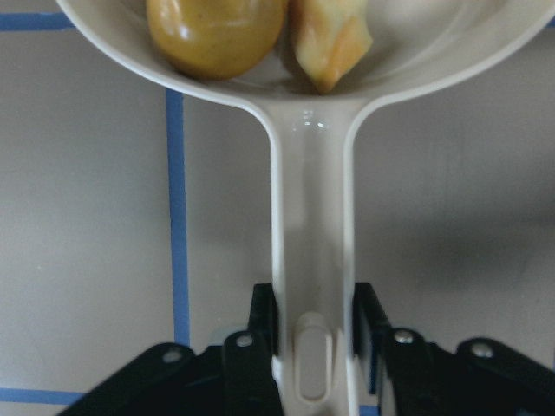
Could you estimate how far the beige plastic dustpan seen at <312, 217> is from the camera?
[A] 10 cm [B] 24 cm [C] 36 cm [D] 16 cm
[D]
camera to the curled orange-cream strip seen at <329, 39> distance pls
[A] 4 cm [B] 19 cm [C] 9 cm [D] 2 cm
[B]
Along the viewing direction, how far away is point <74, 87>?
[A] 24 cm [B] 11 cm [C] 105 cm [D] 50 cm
[A]
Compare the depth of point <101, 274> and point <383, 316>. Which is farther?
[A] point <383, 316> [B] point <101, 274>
[B]
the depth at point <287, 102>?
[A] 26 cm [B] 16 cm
[B]
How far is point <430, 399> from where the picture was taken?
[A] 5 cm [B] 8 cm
[B]
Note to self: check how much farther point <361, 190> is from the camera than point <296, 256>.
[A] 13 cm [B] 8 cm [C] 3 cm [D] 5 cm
[B]
